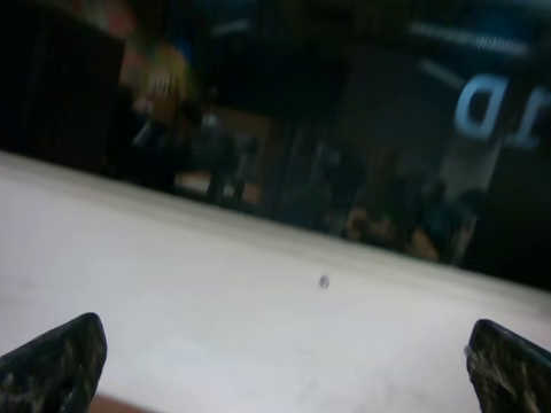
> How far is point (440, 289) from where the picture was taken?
58.3 cm
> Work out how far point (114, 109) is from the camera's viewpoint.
68.2 cm
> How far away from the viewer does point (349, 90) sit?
60.4 cm
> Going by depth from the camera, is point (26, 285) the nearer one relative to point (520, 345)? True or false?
false
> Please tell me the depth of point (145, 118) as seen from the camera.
67.3 cm
